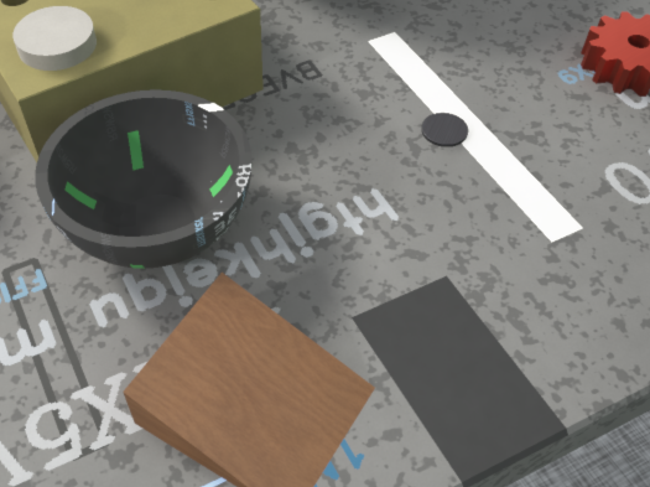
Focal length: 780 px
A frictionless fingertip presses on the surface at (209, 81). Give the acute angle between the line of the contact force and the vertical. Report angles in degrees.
90
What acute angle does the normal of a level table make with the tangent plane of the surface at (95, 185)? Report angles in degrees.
38
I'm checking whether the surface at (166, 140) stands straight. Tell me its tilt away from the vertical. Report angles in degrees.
30
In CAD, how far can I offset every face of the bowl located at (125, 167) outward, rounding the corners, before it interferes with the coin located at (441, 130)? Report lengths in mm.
93
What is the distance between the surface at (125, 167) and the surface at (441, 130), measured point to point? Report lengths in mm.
145
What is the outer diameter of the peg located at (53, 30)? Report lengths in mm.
33
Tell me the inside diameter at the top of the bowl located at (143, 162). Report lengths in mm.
74
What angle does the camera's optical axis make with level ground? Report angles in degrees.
51
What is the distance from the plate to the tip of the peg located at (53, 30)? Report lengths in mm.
8
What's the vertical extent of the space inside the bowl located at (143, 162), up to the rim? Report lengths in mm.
36
